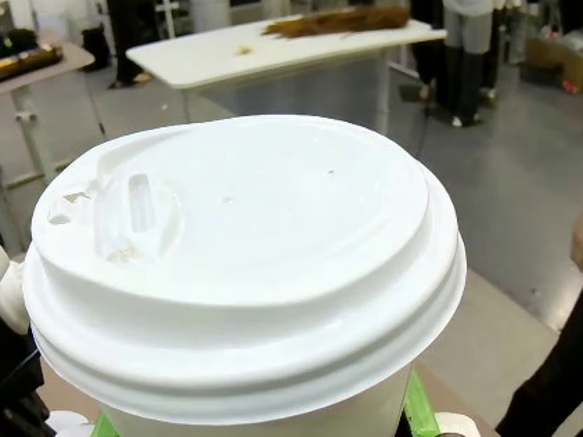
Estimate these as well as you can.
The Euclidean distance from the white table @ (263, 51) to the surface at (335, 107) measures 1.8 m.
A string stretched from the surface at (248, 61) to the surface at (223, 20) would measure 3.3 m.
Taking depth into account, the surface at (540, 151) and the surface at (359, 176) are 3.2 m apart.
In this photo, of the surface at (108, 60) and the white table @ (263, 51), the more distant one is the surface at (108, 60).
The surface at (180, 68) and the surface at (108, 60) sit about 3.6 m from each other.
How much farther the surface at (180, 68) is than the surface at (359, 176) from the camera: 1.5 m.
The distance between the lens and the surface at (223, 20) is 4.6 m.
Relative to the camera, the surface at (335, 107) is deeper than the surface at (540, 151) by 0.5 m.
